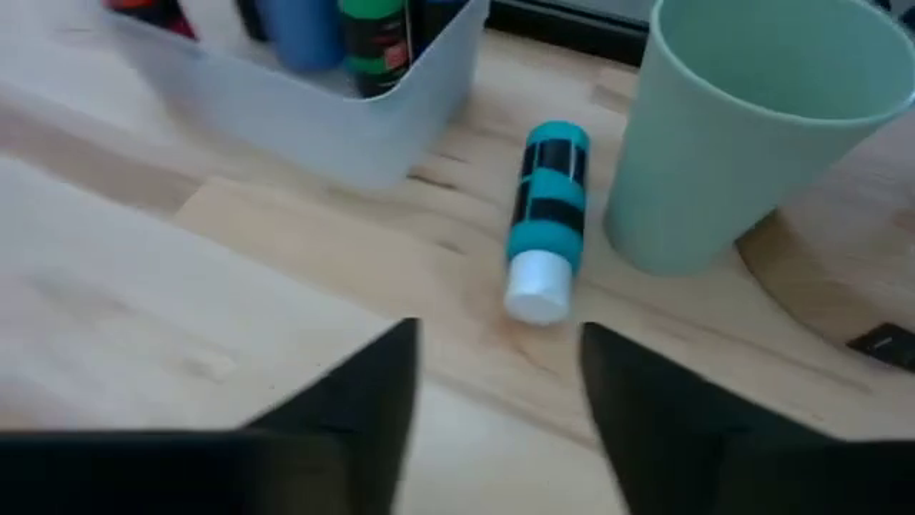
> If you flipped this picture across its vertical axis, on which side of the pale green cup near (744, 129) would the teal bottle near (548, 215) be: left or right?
right
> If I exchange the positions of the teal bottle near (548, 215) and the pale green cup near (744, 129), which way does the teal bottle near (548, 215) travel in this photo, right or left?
right
